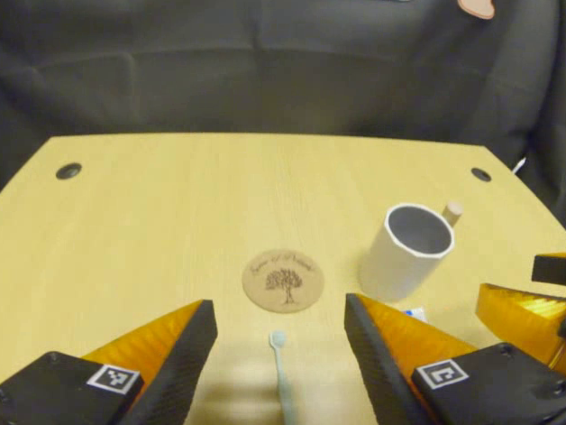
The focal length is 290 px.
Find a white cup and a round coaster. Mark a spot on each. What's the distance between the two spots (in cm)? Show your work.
White cup: at (406, 230), depth ≈ 33.6 cm
Round coaster: at (282, 277), depth ≈ 34.9 cm
Offset in the image plane ≈ 17.1 cm
Depth offset = 34.9 − 33.6 = 1.3 cm
Distance = √(offset in the image plane² + depth offset²) = √(17.1² + 1.3²) = 17.1 cm
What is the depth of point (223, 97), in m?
0.683
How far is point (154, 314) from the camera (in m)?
0.286
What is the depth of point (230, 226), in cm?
42.2
